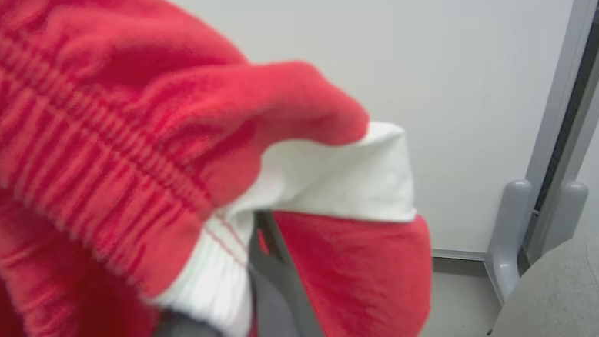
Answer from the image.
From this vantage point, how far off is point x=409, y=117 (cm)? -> 63.8 centimetres, roughly.
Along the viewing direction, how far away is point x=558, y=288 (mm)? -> 376 millimetres or so.
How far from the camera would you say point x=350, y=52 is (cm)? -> Approximately 60.0 centimetres.
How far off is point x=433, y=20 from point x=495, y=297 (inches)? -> 20.6 inches or so.
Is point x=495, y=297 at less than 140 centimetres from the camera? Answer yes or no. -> yes
